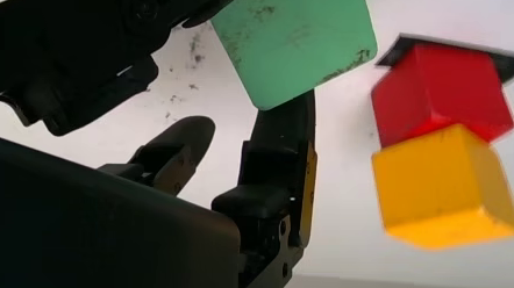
To push the yellow block at <442, 187> out of the shot without it ever being centred, should the camera turn right or left? Format: JSON
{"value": "left"}
Before grasping, the arm should get the red block at <442, 87> into the image centre. Should the camera yaw left or right? Format: JSON
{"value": "right"}
To centre the red block at <442, 87> in the shot, which way should the camera pan, right or left? Format: JSON
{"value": "right"}
